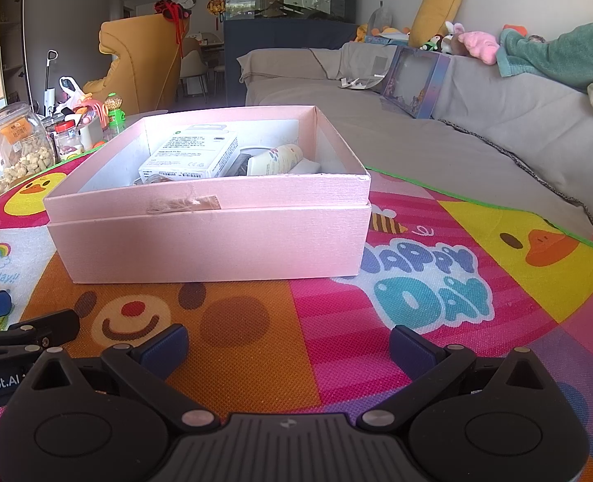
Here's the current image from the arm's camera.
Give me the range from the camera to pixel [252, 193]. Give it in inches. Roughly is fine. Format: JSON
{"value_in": 6}

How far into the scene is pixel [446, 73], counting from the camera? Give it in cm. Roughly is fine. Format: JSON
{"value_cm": 89}

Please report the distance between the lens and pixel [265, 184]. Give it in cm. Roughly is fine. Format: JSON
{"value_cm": 15}

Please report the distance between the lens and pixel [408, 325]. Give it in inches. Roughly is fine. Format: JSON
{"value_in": 6}

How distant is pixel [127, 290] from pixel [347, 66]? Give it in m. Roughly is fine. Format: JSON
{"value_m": 1.93}

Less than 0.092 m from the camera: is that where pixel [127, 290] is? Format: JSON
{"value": false}

